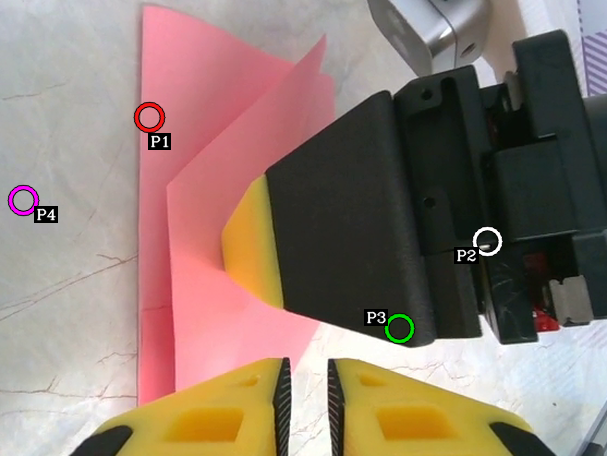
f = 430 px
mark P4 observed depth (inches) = 4.5
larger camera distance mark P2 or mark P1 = mark P1
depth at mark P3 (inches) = 3.8
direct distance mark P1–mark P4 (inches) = 1.8
